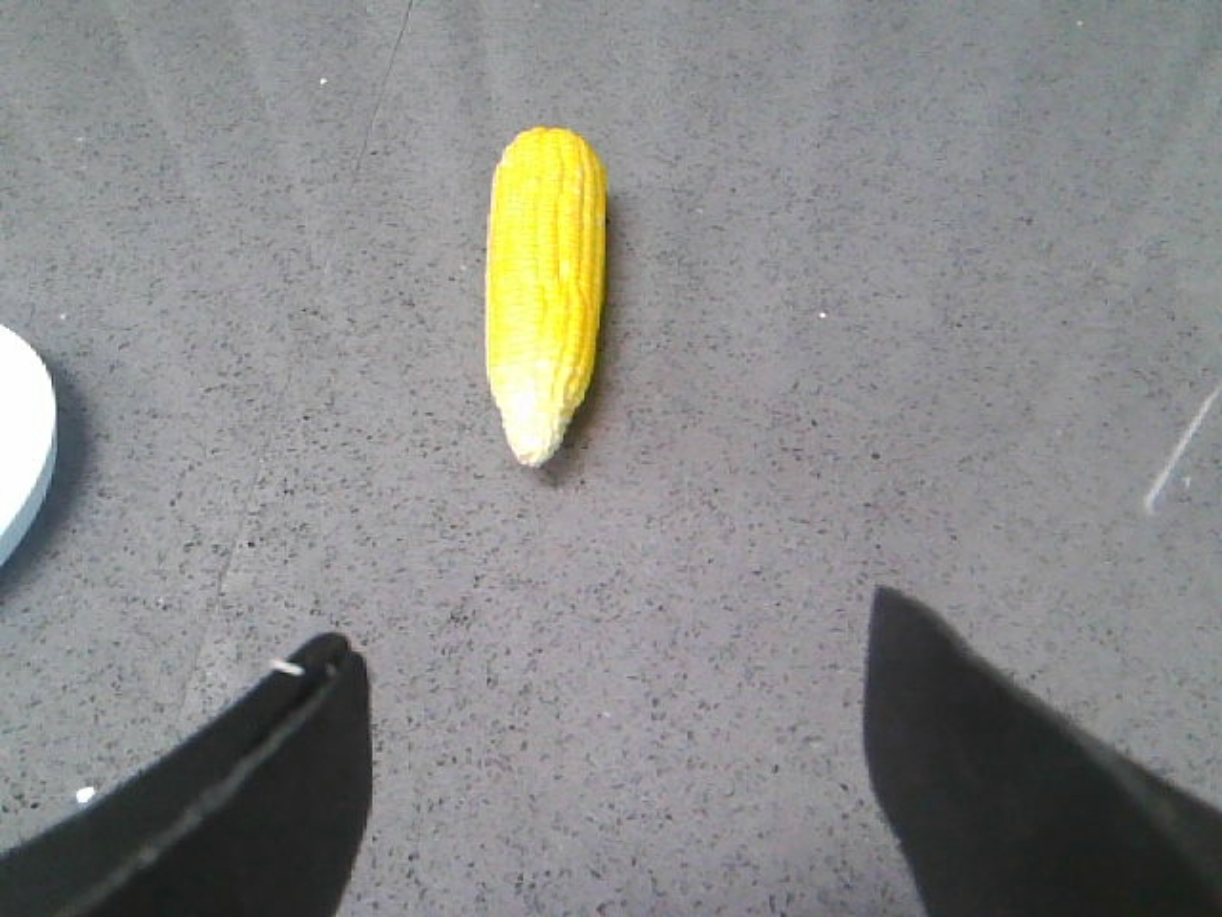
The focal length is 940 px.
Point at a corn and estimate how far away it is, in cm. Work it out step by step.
Location: (548, 182)
Edges: (488, 295), (603, 297)
Apparent span = sqrt((603 - 488)**2 + (297 - 295)**2) = 115 px
Real span ~ 4.6 cm
Depth = focal length * real span / apparent span = 940 * 4.6 / 115 = 37.6 cm
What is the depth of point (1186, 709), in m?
0.30
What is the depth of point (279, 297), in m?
0.42
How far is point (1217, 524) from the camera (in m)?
0.34
